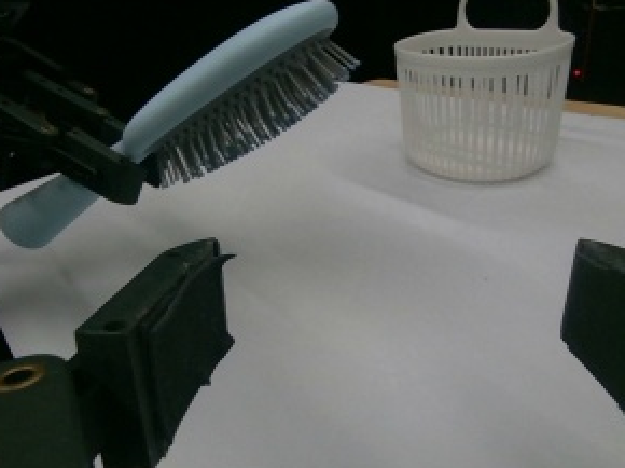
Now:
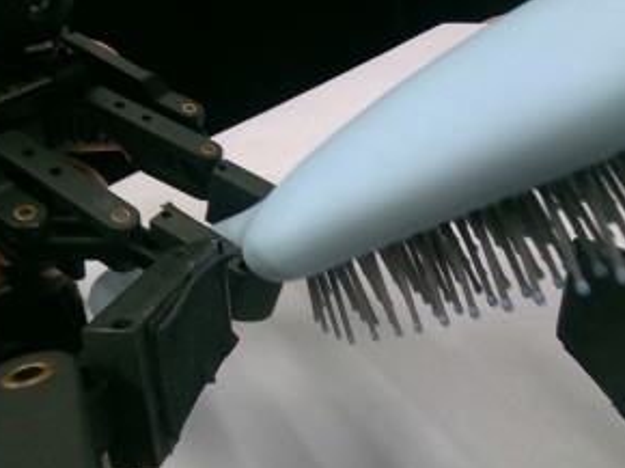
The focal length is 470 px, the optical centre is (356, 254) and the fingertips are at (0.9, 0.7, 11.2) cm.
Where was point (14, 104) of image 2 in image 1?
out of view
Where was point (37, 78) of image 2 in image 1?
out of view
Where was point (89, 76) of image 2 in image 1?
[23, 62]
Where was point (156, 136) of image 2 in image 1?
[66, 100]
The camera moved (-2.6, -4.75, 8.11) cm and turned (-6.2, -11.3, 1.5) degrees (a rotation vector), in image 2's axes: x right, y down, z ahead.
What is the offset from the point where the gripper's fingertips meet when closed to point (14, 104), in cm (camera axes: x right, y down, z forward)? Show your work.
In image 1: out of view, so can't triangulate
Depth by eye ≈ 13.5 cm
Right of the camera ≈ -10.0 cm
Down from the camera ≈ -4.3 cm
Offset = (right, down, depth) - fingertips = (-10.0, -4.3, 13.5) - (0.9, 0.7, 11.2) = (-10.9, -5.0, 2.3) cm
Would the fingertips close on that exact spot? no
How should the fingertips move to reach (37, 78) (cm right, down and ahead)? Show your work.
In image 1: out of view, so can't triangulate
Depth by eye ≈ 14.1 cm
Right of the camera = (x - centre x) × depth / focal length = (37 - 356) × 14.1 / 470 = -9.6 cm
Down from the camera = (y - centre y) × depth / focal length = (78 - 254) × 14.1 / 470 = -5.3 cm
Offset = (right, down, depth) - fingertips = (-9.6, -5.3, 14.1) - (0.9, 0.7, 11.2) = (-10.5, -6.0, 2.9) cm
Would the fingertips close on that exact spot? no
